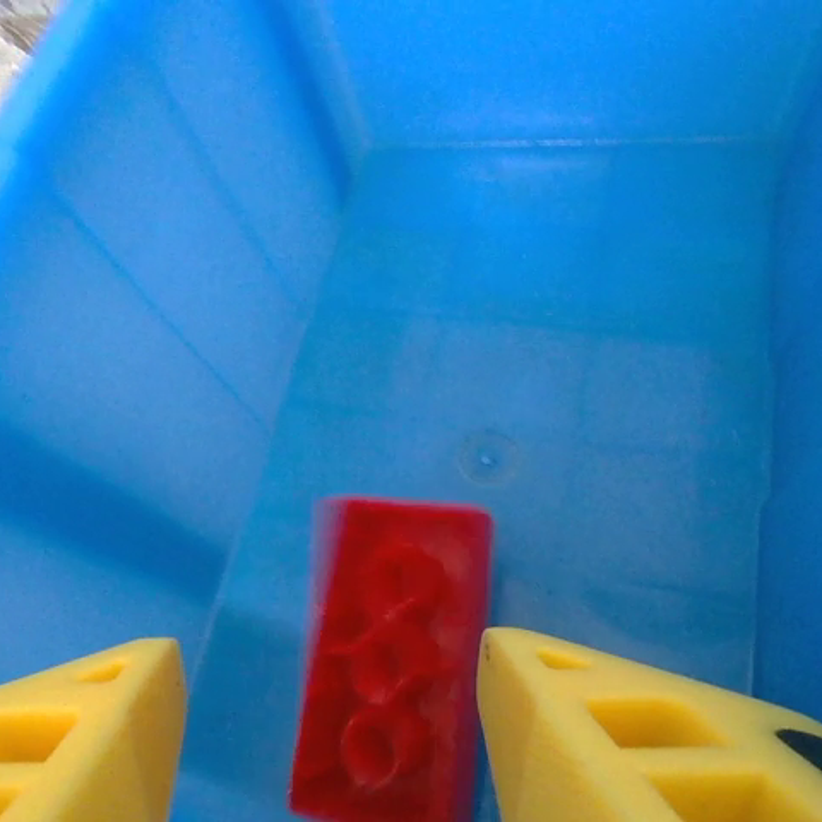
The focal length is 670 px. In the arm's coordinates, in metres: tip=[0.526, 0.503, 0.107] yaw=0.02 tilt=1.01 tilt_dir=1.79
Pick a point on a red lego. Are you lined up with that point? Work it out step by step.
Red lego: pixel (401, 771)
Going straight down, the gripper lands at: (380, 693)
Offset right in the picture: about 0.002 m
Offset up in the picture: about -0.013 m
Picture right, in the arm's axes = (cos(yaw), sin(yaw)) = (cos(0.02), sin(0.02)) = (1.000, 0.020)
Picture up, in the arm's axes = (-sin(yaw), cos(yaw)) = (-0.020, 1.000)
Move = offset right * picture right + offset up * picture up = 0.002 * (1.000, 0.020) + (-0.013) * (-0.020, 1.000) = (0.002, -0.013) m
Goal = tip + move = (0.526, 0.503) + (0.002, -0.013) = (0.528, 0.490) m
Length of the move = sqrt(0.002^2 + (-0.013)^2) = 0.013 m
Lined up (within 0.02 m)? 0.013 < 0.02, so yes
